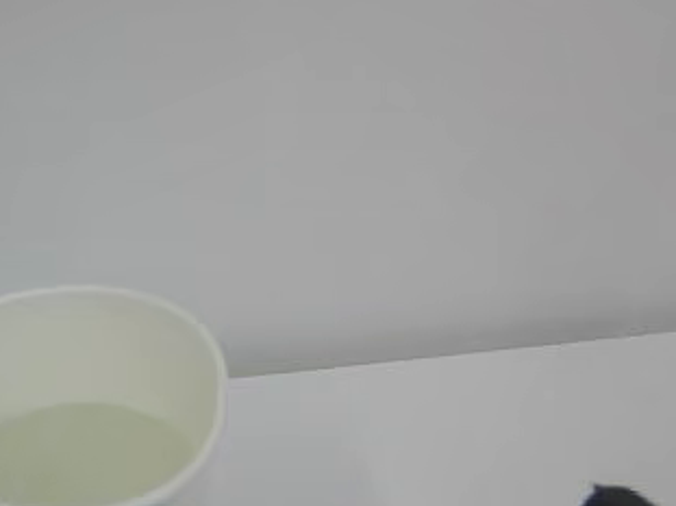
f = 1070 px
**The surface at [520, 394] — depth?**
Looks like 0.460 m.

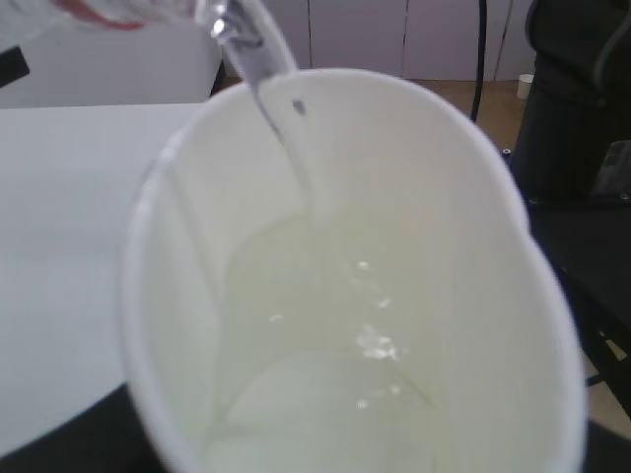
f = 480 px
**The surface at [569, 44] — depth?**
Looks like 0.338 m.

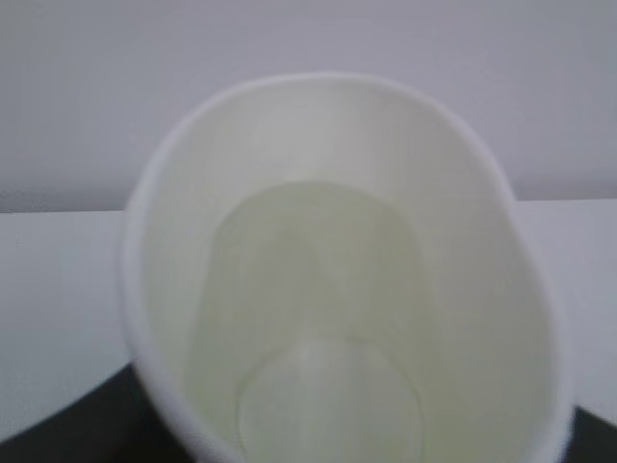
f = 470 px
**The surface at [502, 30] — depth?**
Looks like 0.243 m.

